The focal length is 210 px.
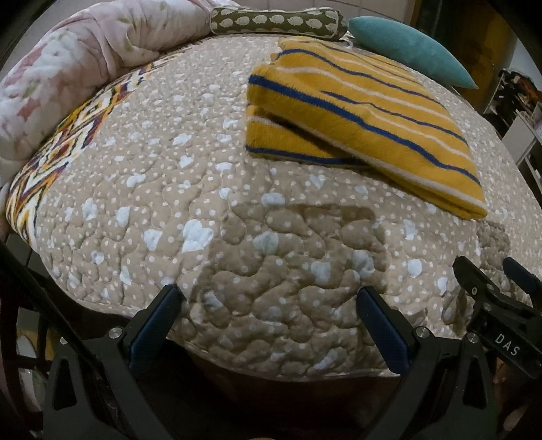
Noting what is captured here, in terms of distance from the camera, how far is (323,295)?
0.10 metres

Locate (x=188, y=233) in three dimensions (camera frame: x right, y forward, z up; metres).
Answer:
(-0.044, 0.108, -0.003)

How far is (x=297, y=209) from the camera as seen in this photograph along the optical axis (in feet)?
0.39

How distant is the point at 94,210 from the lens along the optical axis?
11.1 cm

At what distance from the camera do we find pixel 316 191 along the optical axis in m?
0.13

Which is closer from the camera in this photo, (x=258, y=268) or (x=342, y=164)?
(x=258, y=268)

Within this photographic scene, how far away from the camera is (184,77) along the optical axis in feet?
0.76

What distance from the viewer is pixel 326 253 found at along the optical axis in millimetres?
108

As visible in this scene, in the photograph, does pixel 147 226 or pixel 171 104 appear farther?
pixel 171 104

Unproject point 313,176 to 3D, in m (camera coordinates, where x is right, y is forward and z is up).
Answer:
(0.029, 0.133, 0.034)

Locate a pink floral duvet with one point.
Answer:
(68, 68)

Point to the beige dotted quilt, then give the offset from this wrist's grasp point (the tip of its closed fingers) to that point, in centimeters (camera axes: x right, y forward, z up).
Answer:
[190, 176], offset (-5.2, -0.4, 6.8)

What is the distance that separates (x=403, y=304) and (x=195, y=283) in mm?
119

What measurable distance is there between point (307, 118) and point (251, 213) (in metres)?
0.06

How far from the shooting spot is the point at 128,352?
5.3 cm

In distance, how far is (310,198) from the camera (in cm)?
12.4

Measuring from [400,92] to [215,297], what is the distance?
0.21 m

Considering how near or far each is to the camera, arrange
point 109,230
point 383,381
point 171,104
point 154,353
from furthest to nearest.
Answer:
point 171,104, point 109,230, point 383,381, point 154,353

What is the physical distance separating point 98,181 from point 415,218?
0.791 ft
